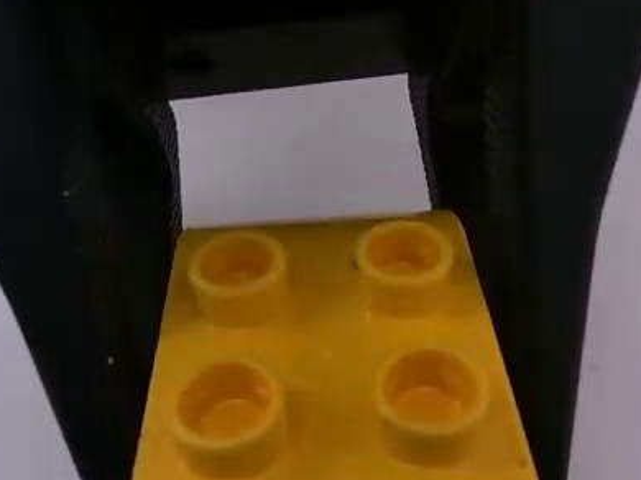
Compared with the spot at pixel (303, 48), is the spot at pixel (28, 22) closer to the camera? Yes or no? yes
What's the range from the camera to the yellow assembly near (327, 411)? 5.8 cm
i need the depth for the spot at pixel (388, 199) 16.9 cm
Can you tell how far the spot at pixel (452, 392) is from the camera? 5.9 cm
Who's farther from the camera here, the spot at pixel (170, 76) or the spot at pixel (617, 234)? the spot at pixel (617, 234)
Work out how far the yellow assembly near (327, 411) is from the spot at pixel (194, 107). 16.9 cm
How far away does the spot at pixel (194, 107) sit from the point where this was shot? 21.2 cm
